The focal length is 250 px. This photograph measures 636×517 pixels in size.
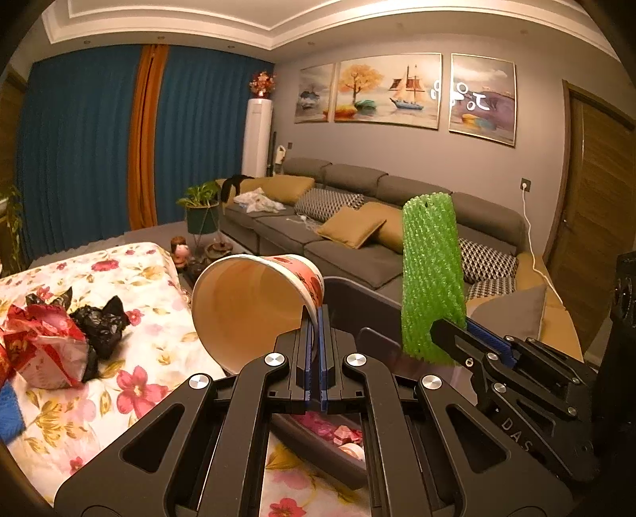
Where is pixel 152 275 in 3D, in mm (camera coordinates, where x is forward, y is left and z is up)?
(400, 322, -44)

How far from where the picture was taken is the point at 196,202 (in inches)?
46.07

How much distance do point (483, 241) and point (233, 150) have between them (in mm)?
3111

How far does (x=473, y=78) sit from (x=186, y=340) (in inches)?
94.40

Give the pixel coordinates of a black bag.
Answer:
(99, 322)

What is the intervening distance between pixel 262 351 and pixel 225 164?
3.339m

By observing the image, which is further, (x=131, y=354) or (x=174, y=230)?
(x=174, y=230)

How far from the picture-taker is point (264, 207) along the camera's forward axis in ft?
7.267

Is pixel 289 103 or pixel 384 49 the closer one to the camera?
pixel 384 49

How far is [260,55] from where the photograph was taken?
2.521 meters

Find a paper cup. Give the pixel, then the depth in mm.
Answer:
(254,306), 157 mm

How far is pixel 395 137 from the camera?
199.2 centimetres

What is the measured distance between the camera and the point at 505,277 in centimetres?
105.7

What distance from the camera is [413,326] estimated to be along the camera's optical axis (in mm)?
154

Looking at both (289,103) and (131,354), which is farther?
(289,103)

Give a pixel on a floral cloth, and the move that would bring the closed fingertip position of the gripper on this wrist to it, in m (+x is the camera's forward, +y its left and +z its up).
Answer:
(131, 278), offset (0.246, 0.363, -0.016)

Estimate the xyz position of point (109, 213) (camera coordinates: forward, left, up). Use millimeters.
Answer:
(2074, 2441, 474)

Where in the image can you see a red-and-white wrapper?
[44, 350]

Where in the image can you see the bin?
[358,294]

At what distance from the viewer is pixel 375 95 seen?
198.8 centimetres

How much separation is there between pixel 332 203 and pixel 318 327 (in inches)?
81.15

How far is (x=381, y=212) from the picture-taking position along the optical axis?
1.786m
